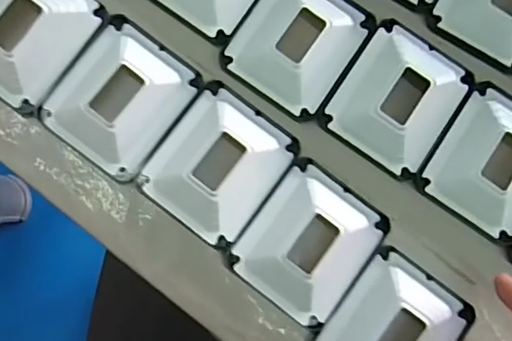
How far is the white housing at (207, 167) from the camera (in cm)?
29.7
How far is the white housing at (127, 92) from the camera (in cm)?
29.9
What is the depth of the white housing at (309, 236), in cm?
29.5
